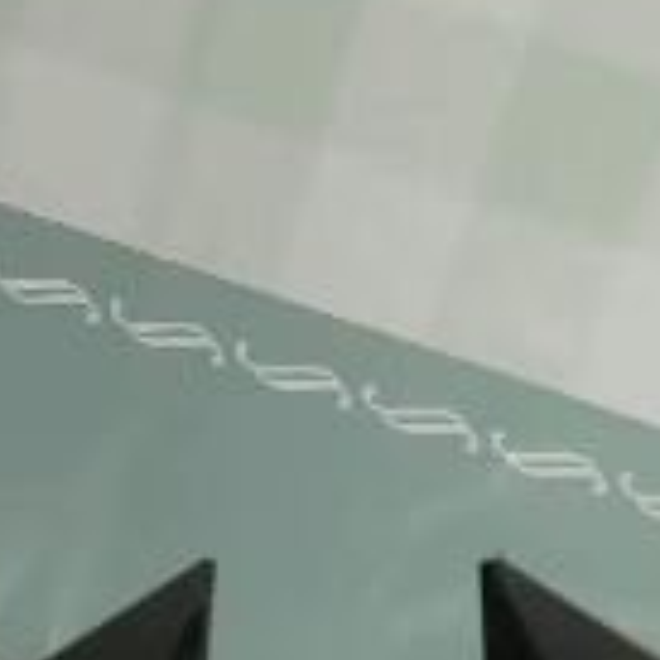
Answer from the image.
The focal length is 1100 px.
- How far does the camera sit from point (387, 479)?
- 29.9 centimeters.
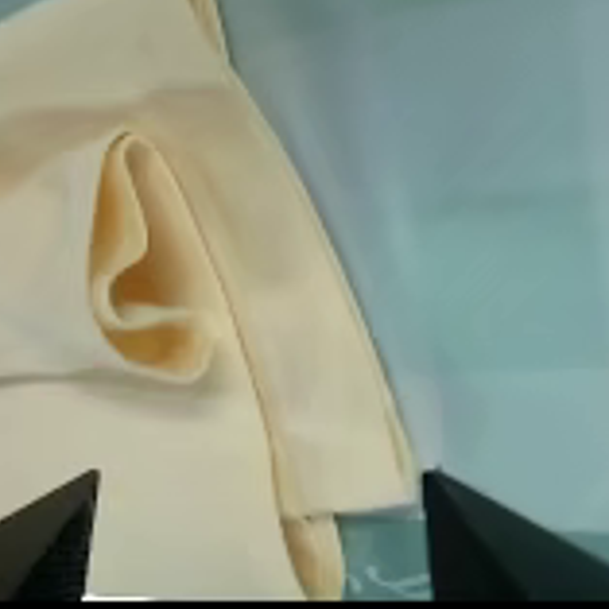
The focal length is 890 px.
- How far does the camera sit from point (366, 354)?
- 21.4 centimeters.
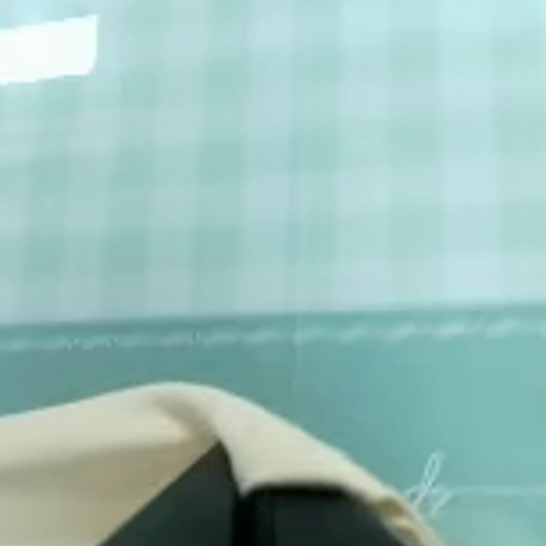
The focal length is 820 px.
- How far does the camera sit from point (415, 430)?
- 55.7 centimeters.
